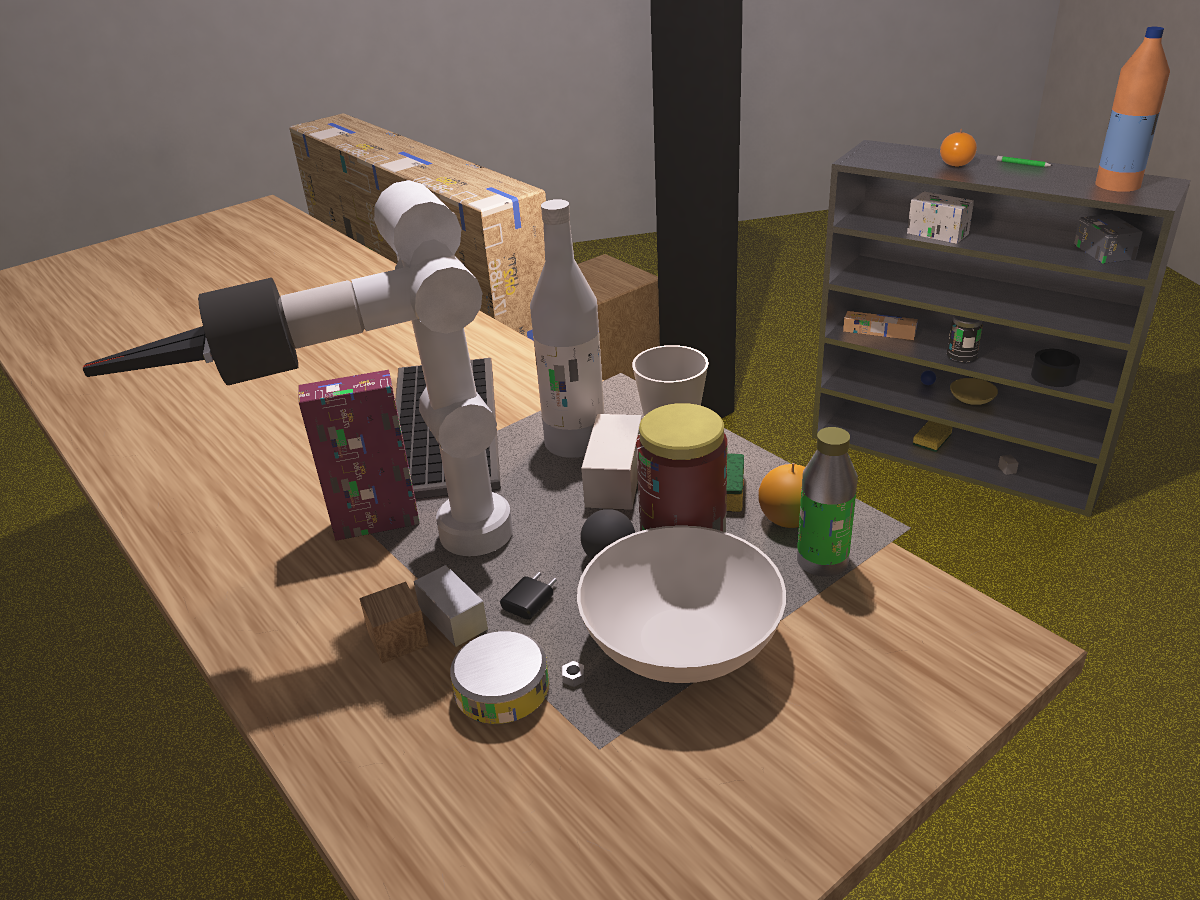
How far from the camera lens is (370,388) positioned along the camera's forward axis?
99.4 cm

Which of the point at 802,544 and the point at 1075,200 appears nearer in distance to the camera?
the point at 802,544

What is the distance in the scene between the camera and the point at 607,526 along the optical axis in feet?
3.24

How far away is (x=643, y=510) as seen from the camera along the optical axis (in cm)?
99.2

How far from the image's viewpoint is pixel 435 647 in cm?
93.5

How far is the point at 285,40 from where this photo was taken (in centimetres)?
341.1

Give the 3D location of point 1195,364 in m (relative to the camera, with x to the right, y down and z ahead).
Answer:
(1.777, -0.255, 2.943)

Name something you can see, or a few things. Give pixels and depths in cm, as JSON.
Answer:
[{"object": "bowl", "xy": [681, 602], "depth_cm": 95.8}, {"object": "plug", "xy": [527, 596], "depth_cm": 96.4}]

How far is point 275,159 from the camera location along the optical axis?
142.41 inches

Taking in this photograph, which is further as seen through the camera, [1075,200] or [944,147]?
[944,147]

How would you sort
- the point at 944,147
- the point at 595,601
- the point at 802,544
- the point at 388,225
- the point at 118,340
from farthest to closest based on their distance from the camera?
the point at 944,147
the point at 118,340
the point at 802,544
the point at 595,601
the point at 388,225

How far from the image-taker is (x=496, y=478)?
1135 millimetres

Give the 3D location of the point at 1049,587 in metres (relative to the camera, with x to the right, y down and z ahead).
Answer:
(0.999, 0.306, 2.192)

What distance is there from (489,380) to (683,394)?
29.7 centimetres

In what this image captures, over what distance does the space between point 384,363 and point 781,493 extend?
0.66m

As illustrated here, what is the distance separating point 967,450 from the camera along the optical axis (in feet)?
8.59

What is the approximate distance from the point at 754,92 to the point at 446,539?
324.4 cm

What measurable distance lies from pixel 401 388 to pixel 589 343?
1.086 ft
